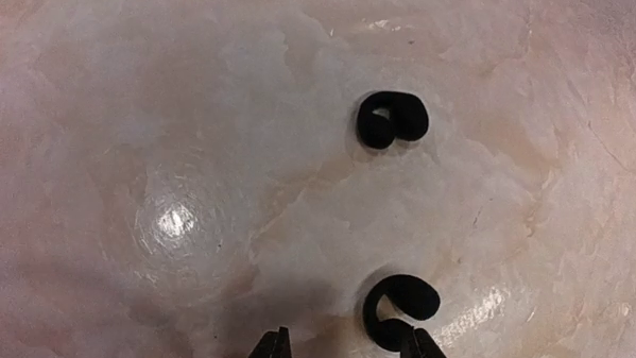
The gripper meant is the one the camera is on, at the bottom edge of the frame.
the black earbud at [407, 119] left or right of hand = right
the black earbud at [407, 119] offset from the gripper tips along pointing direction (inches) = 2.6
